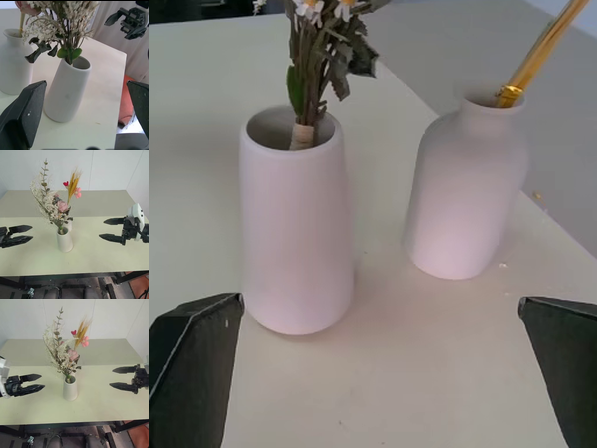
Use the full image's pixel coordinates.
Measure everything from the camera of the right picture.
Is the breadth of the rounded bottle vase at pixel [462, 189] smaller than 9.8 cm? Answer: yes
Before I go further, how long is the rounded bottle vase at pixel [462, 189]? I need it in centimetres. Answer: approx. 13.3 cm
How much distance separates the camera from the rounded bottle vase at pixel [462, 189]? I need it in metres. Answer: approx. 0.288 m
